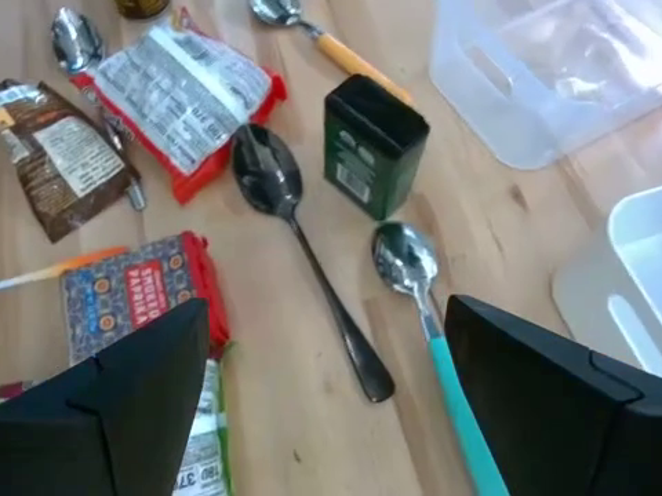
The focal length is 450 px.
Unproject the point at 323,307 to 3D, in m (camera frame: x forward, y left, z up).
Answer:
(0.290, 0.006, -0.039)

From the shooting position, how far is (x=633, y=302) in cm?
21.9

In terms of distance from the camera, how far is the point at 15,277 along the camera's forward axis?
292mm

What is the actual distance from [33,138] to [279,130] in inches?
7.11

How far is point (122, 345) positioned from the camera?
0.249 feet

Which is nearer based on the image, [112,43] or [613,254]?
[613,254]

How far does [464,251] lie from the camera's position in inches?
12.12

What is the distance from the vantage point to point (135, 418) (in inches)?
2.58

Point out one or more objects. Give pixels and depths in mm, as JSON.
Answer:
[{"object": "black spoon", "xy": [271, 174], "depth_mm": 306}, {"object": "dark green tin", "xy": [375, 131], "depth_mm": 243}, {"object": "teal-handled steel spoon", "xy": [415, 276], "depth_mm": 291}]

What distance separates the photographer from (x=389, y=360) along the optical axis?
27.9 cm

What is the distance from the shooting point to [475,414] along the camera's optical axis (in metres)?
0.097

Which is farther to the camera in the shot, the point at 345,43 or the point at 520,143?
the point at 345,43

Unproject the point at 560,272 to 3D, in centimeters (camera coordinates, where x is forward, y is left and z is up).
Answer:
(28.8, -14.1, -1.5)

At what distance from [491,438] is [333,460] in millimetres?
187

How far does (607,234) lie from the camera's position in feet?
0.745

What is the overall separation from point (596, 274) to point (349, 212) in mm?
150

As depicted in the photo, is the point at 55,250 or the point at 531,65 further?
the point at 531,65

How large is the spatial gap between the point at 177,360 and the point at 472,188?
284 mm
